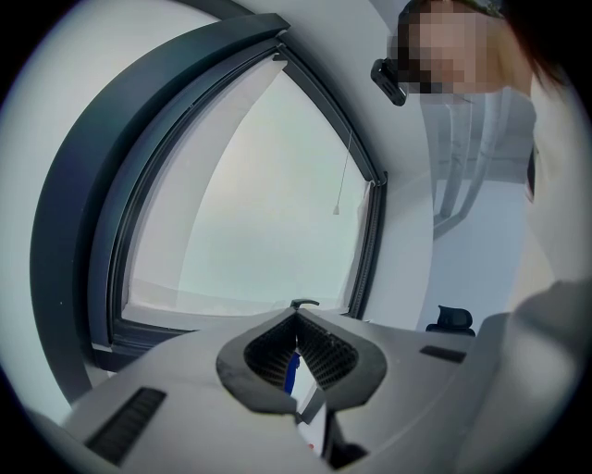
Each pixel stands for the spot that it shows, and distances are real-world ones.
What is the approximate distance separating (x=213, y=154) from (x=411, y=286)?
83.0 centimetres

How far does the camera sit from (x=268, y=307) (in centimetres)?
34.9

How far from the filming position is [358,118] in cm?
48.5

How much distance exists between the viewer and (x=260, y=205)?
314 mm

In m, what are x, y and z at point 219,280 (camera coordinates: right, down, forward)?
(-0.153, 0.089, 0.261)

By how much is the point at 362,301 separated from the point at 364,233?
0.34 metres

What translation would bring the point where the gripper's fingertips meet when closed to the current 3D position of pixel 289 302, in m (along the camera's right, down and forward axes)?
(-0.021, 0.144, 0.290)

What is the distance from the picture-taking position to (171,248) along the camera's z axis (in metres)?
0.20

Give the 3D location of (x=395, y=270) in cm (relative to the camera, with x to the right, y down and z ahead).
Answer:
(48.1, 16.1, 57.1)

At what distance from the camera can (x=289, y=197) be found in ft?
1.21

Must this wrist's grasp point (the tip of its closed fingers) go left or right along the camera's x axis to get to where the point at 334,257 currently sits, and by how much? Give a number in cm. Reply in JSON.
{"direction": "right", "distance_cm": 15.2}

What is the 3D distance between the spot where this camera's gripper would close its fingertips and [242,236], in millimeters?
224

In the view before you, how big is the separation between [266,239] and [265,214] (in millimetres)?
60

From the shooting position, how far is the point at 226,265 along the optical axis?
27.0cm

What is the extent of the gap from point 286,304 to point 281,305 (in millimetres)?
17

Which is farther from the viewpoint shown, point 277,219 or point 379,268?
point 379,268

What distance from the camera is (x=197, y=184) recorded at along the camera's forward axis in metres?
0.22

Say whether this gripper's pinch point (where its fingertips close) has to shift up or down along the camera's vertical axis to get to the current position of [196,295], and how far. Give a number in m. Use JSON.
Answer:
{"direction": "down", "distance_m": 0.062}

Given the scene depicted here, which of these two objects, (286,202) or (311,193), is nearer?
(286,202)

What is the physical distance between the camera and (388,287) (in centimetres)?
57.0

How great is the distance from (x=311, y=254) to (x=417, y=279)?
51.6 centimetres

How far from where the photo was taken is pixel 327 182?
48.0cm

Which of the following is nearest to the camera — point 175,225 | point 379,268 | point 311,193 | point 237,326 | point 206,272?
point 237,326

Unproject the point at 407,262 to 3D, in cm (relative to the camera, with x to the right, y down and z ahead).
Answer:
(52.9, 11.9, 54.4)

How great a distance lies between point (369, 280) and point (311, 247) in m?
0.41

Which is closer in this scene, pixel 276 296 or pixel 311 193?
pixel 276 296

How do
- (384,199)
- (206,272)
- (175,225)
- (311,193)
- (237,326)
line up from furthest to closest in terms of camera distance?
(384,199) > (311,193) > (206,272) > (175,225) > (237,326)
